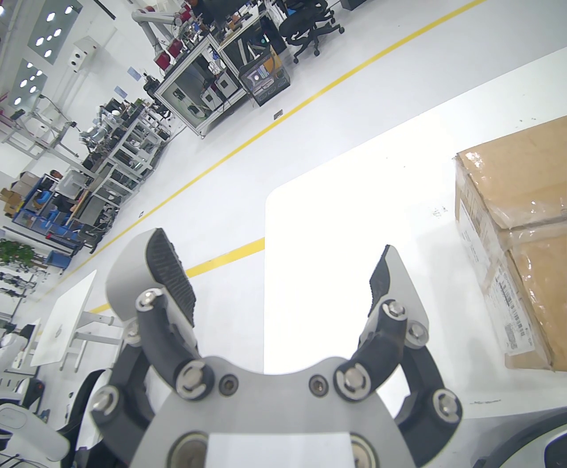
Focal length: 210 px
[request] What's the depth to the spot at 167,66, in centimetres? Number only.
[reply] 289.6
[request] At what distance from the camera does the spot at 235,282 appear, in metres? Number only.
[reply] 1.500
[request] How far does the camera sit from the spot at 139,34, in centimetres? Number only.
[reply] 442.4
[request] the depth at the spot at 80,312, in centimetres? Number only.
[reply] 124.7
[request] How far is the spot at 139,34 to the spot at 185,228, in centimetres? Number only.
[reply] 543.2
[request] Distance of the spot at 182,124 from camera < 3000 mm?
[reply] Nope
